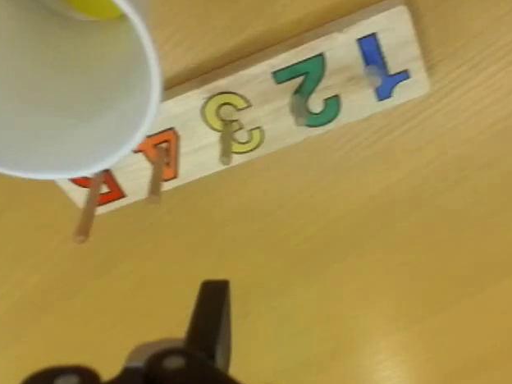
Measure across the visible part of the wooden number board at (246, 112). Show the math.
Physical size ≈ 21.6 cm
Endpoints: (62, 189), (418, 41)
Size in the image = √((418 − 62)² + (189 − 41)²) = 386 px
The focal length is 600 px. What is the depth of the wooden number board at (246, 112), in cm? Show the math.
Distance from the camera = focal length × physical size ÷ size in the image = 600 × 21.6 ÷ 386 = 33.6 cm
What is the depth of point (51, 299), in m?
0.445
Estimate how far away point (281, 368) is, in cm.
52.7
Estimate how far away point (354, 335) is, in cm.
49.6
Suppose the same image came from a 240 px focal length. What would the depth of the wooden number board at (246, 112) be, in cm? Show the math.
Distance from the camera = focal length × physical size ÷ size in the image = 240 × 21.6 ÷ 386 = 13.4 cm
